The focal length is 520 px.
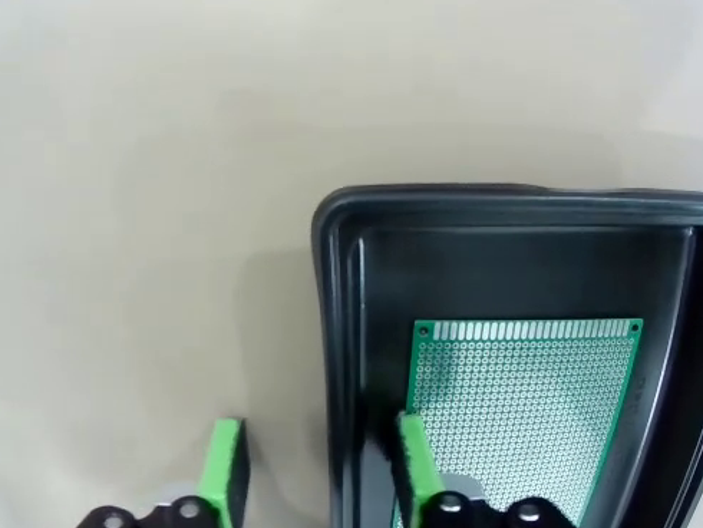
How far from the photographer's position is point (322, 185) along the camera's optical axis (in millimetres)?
136

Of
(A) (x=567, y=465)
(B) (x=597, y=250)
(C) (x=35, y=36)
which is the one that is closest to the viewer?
(C) (x=35, y=36)

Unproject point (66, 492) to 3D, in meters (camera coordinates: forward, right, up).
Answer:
(0.158, -0.105, -0.085)

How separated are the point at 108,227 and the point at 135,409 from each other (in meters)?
0.06

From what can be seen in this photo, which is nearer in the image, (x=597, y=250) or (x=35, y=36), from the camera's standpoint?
(x=35, y=36)

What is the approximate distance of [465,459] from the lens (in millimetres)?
166

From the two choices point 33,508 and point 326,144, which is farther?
point 33,508

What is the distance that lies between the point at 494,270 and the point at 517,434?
61mm

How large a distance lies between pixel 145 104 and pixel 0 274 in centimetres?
7.1

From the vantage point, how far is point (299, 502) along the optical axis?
0.544ft

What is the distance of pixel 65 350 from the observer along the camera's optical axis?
0.467ft

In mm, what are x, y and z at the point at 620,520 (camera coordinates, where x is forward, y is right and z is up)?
(181, 117, -107)

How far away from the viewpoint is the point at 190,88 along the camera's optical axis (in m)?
0.13

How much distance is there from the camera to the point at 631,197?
11.2cm

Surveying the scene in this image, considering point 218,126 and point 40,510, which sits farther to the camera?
point 40,510

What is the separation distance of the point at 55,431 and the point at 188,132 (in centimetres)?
11.1

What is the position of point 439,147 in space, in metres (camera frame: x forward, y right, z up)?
(0.137, 0.024, 0.032)

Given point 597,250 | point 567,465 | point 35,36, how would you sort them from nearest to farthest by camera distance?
point 35,36, point 597,250, point 567,465

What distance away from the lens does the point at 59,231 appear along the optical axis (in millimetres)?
132

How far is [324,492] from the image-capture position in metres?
0.17

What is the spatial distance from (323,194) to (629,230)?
9.5 cm

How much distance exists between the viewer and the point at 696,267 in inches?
5.84

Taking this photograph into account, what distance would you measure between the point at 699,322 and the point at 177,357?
171mm
